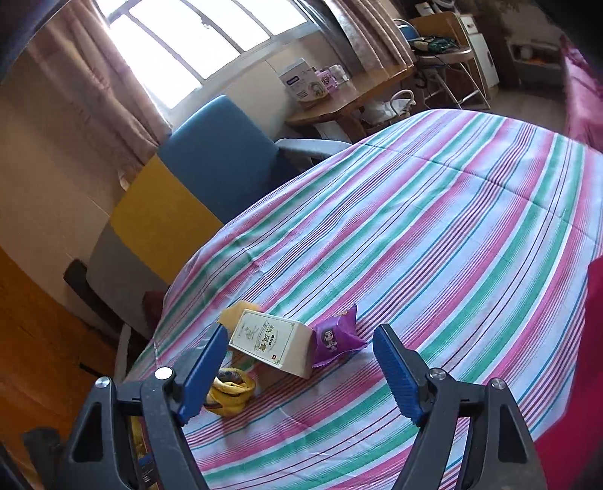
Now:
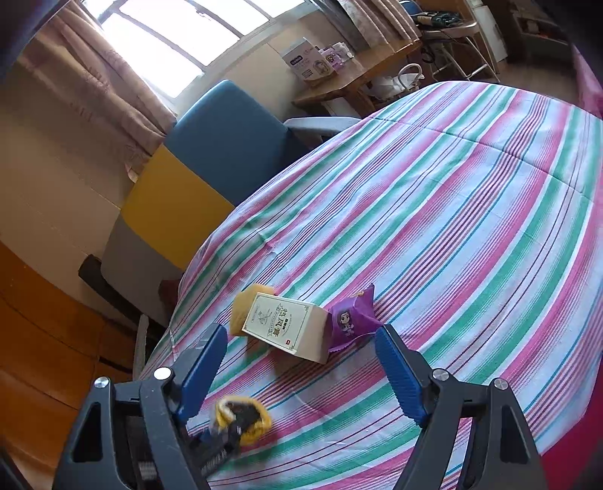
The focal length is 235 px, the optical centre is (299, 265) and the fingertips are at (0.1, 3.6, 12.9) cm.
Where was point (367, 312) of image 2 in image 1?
[350, 331]
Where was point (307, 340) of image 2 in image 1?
[292, 356]
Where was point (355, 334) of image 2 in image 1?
[338, 351]
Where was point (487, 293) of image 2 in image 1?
[464, 314]
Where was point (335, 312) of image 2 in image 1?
[319, 330]
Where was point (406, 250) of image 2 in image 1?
[389, 274]
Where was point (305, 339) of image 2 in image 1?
[290, 354]
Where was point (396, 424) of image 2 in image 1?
[377, 435]
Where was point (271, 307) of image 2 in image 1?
[258, 323]
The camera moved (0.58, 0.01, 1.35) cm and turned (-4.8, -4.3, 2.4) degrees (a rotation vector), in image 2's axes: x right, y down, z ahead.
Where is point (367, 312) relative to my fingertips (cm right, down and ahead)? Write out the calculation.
Same point in image 1: (350, 331)
Lens distortion: small
With the camera's turn undone = (350, 331) rotated by (4.8, 4.3, -2.4) degrees = (370, 309)
Shift in x = 370 - 367 = 3 px, too small to triangulate
Estimated depth ≈ 21.6 cm
Right of the camera ≈ 6.6 cm
Down from the camera ≈ 4.6 cm
From the fingertips = (right, down, depth) - fingertips = (6.6, 4.6, 21.6) - (0.1, 3.6, 12.9) = (6.5, 1.0, 8.7) cm
Between the fingers? no
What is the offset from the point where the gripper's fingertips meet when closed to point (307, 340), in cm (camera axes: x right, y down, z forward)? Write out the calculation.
Same point in image 1: (292, 356)
Lens distortion: small
With the camera's turn undone = (292, 356) rotated by (4.8, 4.3, -2.4) degrees = (313, 334)
Shift in x = 313 - 307 = 6 px, too small to triangulate
Estimated depth ≈ 21.5 cm
Right of the camera ≈ 0.7 cm
Down from the camera ≈ 7.2 cm
From the fingertips = (right, down, depth) - fingertips = (0.7, 7.2, 21.5) - (0.1, 3.6, 12.9) = (0.6, 3.6, 8.6) cm
Between the fingers? no
